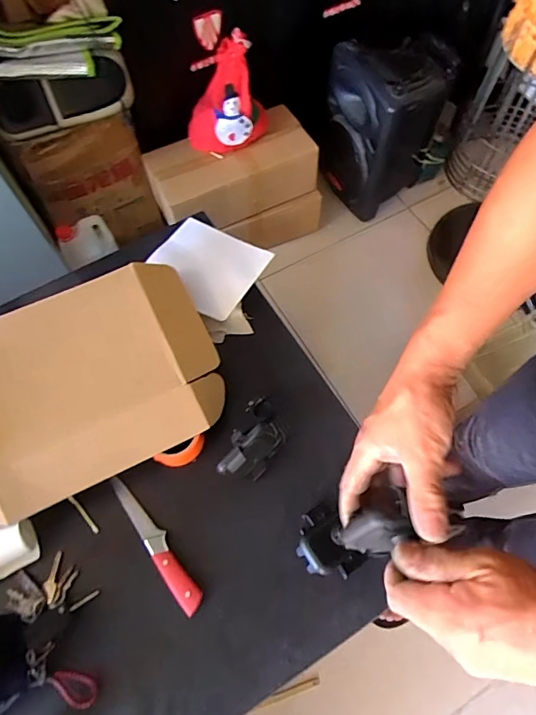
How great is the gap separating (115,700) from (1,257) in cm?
95.6

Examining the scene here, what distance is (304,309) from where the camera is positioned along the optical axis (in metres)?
1.503

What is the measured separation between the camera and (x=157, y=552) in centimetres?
67.5

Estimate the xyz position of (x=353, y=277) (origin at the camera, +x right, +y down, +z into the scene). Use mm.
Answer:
(286, -270, 1541)

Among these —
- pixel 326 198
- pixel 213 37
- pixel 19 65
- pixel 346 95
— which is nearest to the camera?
pixel 19 65

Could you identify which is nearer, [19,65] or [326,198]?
[19,65]

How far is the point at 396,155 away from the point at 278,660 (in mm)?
1286

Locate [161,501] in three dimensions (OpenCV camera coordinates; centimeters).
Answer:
(-16.5, 22.2, 71.0)

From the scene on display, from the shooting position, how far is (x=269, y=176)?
4.222ft

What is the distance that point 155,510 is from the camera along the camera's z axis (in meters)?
0.705

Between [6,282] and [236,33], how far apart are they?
2.673 feet

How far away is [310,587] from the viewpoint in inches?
26.12

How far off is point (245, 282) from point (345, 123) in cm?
75.6

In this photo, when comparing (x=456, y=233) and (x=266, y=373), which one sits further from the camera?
(x=456, y=233)

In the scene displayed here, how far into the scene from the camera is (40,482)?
661 mm

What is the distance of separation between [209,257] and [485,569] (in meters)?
0.712

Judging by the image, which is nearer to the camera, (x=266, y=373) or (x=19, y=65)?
(x=266, y=373)

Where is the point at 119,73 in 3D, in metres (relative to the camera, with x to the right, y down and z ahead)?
(-0.332, -0.635, 1.028)

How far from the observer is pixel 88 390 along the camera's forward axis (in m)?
0.716

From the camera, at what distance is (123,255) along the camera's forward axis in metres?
0.898

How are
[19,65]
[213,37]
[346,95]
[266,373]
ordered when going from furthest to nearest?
[346,95]
[213,37]
[19,65]
[266,373]

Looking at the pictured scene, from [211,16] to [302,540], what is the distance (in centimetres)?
118.6

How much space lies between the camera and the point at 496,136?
4.745ft
